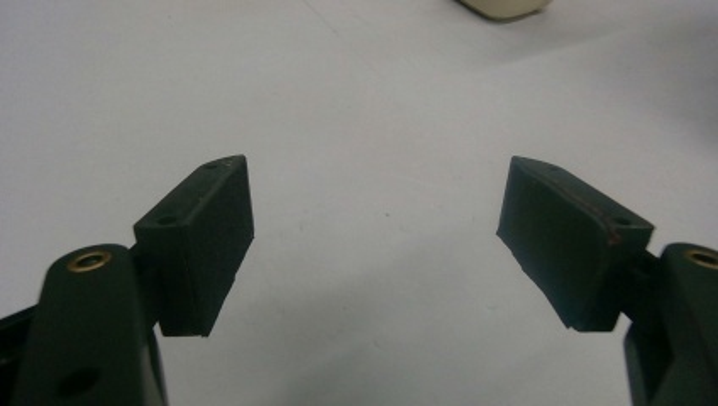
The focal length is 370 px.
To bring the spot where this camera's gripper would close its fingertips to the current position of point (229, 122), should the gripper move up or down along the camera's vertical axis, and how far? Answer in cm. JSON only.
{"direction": "up", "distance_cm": 4.3}

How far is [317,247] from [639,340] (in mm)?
122

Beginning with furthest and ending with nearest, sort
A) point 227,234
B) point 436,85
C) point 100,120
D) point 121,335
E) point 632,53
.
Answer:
point 632,53, point 436,85, point 100,120, point 227,234, point 121,335

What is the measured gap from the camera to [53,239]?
16.1cm

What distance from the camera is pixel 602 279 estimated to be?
7.6 centimetres

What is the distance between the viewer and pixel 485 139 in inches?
8.74

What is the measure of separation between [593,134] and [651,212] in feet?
0.202

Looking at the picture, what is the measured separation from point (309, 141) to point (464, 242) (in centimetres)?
10.2

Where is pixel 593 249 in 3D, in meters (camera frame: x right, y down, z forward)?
(0.049, 0.010, 0.077)

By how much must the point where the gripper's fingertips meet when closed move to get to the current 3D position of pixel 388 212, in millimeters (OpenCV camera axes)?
(10, 9, 76)

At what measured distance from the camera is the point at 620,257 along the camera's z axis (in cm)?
7.4

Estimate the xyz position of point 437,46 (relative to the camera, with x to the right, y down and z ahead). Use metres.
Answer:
(0.061, -0.123, 0.286)

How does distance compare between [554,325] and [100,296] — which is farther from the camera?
[554,325]

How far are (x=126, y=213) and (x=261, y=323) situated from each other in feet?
0.286

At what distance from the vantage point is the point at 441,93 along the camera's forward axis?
24.8cm

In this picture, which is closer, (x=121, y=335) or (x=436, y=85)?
(x=121, y=335)

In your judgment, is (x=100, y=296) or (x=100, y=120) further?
(x=100, y=120)

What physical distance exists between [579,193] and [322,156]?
0.461 feet

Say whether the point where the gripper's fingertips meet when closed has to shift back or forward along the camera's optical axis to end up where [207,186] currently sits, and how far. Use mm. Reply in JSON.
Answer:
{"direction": "back", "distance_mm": 20}

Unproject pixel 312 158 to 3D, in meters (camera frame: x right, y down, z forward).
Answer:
(-0.026, -0.025, 0.203)

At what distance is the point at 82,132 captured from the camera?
0.666 ft

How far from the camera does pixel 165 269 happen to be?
7.4 cm

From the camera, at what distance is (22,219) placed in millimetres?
167

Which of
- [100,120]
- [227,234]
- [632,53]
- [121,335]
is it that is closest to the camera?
[121,335]

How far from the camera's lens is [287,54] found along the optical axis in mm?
264

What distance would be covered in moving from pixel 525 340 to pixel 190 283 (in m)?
0.132

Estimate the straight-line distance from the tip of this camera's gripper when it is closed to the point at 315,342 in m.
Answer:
0.071
